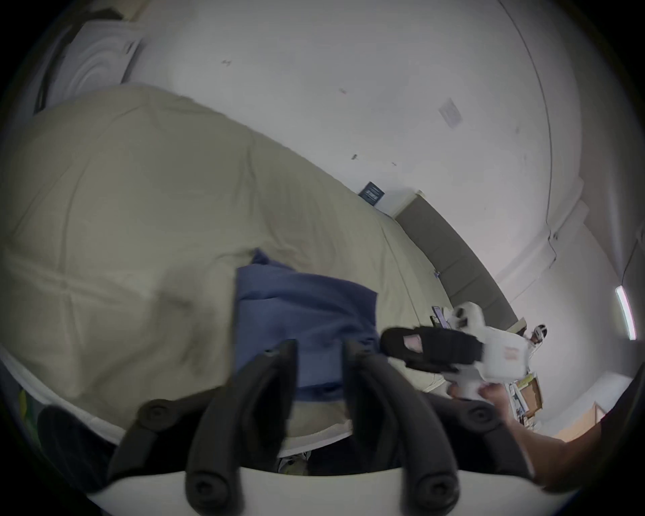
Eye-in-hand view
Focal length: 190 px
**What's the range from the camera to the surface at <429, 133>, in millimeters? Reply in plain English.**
The depth of the surface at <429, 133> is 1047 millimeters.

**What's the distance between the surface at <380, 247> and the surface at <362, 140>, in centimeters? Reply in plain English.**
The real-world distance between the surface at <380, 247> and the surface at <362, 140> is approximately 79.0 centimeters.

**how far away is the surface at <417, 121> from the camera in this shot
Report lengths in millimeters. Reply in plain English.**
From the viewpoint of this photo, the surface at <417, 121> is 977 millimeters away.

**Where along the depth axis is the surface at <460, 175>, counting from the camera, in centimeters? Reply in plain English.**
Looking through the camera, the surface at <460, 175> is about 134.2 centimeters away.

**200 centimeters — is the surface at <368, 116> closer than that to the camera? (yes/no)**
yes

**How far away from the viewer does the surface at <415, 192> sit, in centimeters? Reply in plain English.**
The surface at <415, 192> has a depth from the camera of 140.6 centimeters.

